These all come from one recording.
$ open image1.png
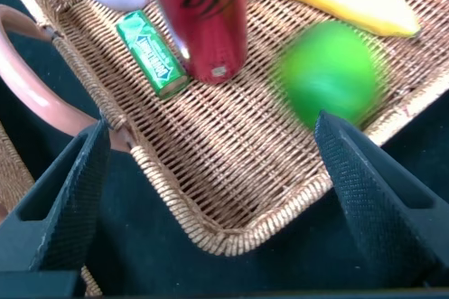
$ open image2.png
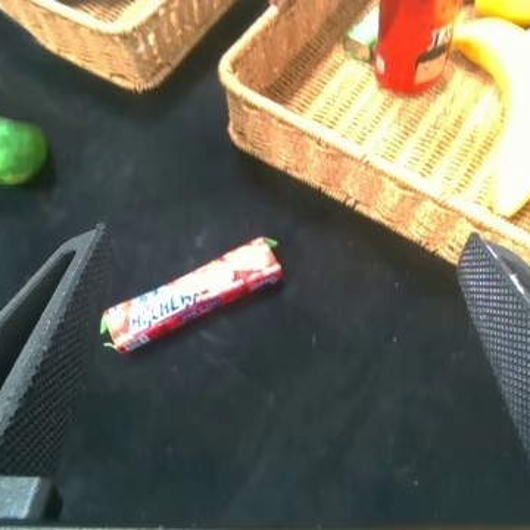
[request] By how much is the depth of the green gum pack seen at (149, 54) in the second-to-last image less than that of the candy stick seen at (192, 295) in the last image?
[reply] 102 millimetres
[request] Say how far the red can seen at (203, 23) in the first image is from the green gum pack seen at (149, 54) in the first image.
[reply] 74 millimetres
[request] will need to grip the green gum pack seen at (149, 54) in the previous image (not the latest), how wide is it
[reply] 26 millimetres
